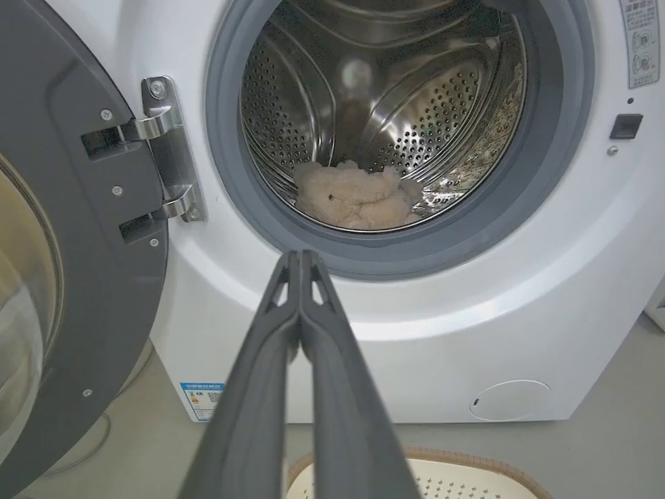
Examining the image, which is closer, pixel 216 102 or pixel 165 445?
pixel 216 102

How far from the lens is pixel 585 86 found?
28.6 cm

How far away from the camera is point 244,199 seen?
0.339 metres

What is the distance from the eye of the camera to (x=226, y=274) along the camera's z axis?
0.390 metres

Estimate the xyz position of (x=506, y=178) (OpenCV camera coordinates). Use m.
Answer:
(0.186, -0.077, 0.377)

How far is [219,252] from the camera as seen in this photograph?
37.8 centimetres

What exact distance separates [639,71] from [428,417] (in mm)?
496

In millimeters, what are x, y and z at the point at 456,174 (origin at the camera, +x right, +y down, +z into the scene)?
(234, -143, 667)

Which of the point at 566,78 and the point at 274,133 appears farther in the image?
the point at 274,133

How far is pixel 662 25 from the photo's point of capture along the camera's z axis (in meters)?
0.262

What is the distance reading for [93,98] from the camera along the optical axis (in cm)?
21.9

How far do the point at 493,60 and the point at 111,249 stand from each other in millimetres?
679

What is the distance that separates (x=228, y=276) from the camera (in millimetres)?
391

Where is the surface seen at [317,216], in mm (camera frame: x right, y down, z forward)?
(-26, -51, 535)

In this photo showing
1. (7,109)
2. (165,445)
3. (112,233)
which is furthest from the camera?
(165,445)

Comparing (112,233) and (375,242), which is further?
(375,242)

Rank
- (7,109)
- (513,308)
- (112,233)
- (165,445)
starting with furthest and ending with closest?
(165,445), (513,308), (112,233), (7,109)

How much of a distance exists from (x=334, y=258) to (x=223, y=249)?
0.126 m

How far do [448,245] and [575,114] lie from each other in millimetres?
164

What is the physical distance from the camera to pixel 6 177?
0.193 m

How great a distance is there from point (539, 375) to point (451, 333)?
0.531ft

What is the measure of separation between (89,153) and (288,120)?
1.507 feet

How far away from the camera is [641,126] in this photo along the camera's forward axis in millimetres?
308
